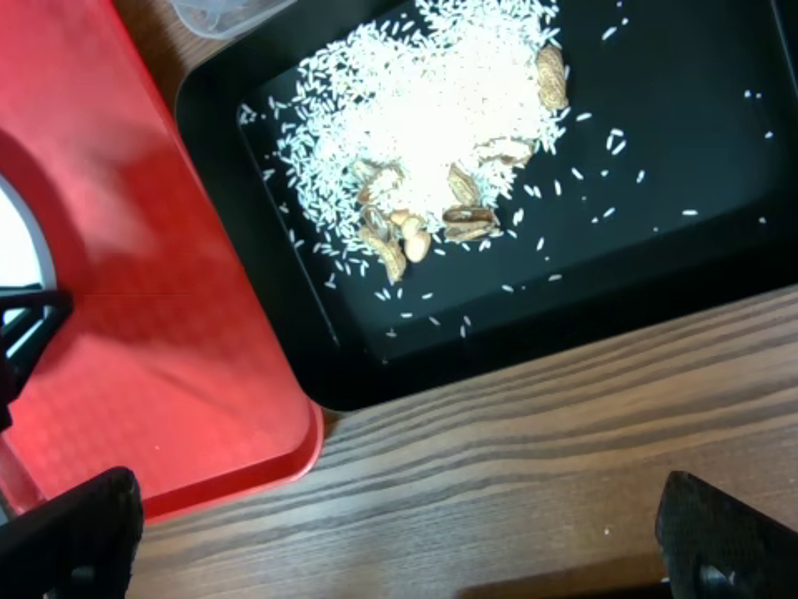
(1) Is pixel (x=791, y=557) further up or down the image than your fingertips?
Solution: down
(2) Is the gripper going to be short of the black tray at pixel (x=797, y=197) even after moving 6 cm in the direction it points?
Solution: yes
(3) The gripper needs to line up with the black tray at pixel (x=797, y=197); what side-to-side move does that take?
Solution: right 17.3 cm
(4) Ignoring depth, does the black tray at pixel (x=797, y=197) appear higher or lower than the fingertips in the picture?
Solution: higher
